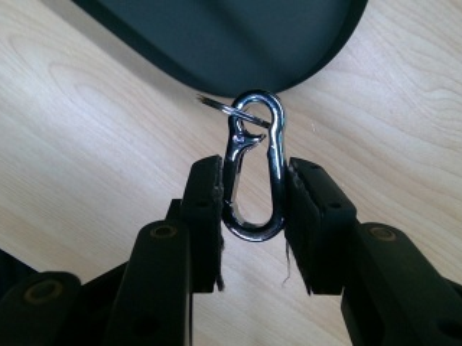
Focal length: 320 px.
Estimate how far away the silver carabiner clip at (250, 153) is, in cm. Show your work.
True size: about 4.4 cm
Endpoints: (240, 96), (266, 239)
Size in the image = sqrt((266 - 240)^2 + (239 - 96)^2) = 145 px
Depth = focal length * true size / size in the image = 320 * 4.4 / 145 = 9.7 cm
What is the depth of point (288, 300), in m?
0.254
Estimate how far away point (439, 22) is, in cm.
21.3
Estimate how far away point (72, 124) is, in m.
0.219
